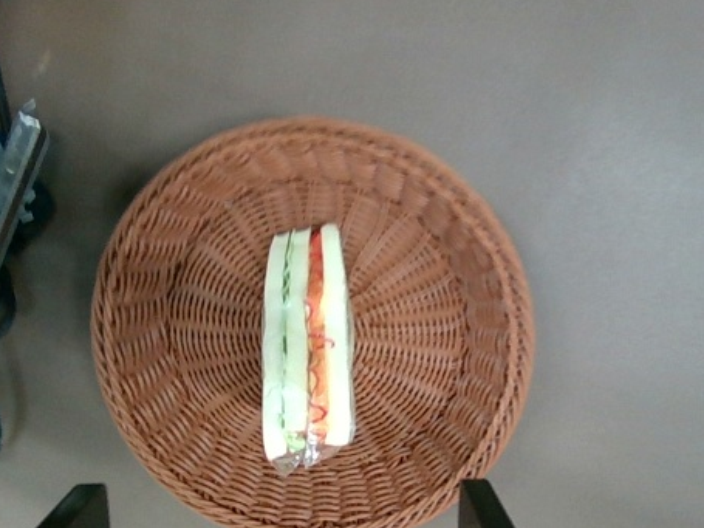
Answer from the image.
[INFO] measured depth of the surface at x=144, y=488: 48.1 centimeters.
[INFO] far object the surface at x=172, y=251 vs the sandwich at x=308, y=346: The surface at x=172, y=251.
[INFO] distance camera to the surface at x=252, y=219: 42.2 centimeters.
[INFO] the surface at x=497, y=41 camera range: 40.7 centimeters.
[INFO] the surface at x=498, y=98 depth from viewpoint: 41.3 centimeters.
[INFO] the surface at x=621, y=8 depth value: 39.8 centimeters.
